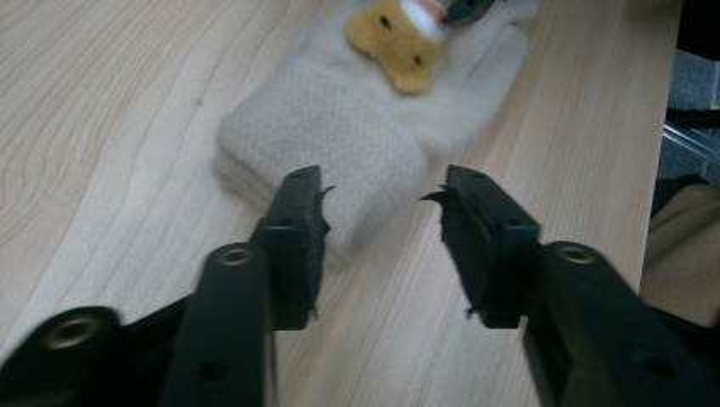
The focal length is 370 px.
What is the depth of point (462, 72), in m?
0.17
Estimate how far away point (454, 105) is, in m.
0.16
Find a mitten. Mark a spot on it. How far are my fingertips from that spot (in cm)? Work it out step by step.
Where the fingertips would meet: pixel (376, 187), depth ≈ 10.8 cm
Mitten: pixel (365, 128), depth ≈ 13.5 cm
Ahead = object depth - fingertip depth = 13.5 - 10.8 = 2.7 cm
Right of the fingertips ≈ -0.3 cm
Down from the fingertips ≈ -2.3 cm
Straight-line distance = √(ahead² + right² + down²) = √(2.7² + (-0.3)² + (-2.3)²) = 3.6 cm
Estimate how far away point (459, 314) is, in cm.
16.3
